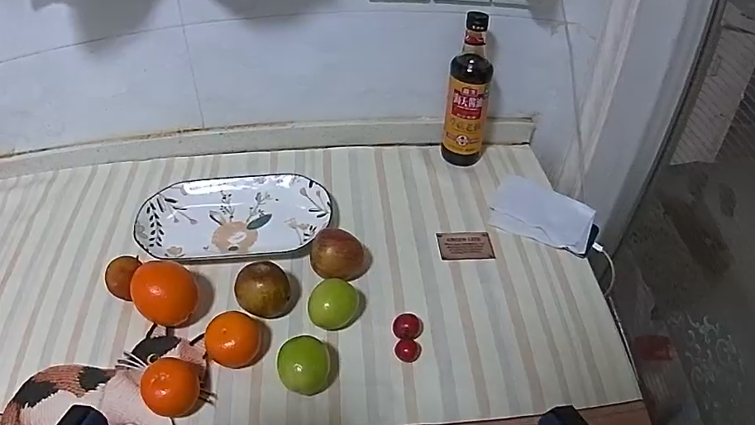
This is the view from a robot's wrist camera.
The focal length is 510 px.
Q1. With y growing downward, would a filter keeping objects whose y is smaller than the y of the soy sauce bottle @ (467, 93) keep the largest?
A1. No.

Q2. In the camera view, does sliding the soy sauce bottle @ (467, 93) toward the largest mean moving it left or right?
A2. Left.

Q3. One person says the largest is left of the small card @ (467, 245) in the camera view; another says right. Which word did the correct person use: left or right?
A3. Left.

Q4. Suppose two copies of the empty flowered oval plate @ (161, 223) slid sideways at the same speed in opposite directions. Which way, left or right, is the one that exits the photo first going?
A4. Left.

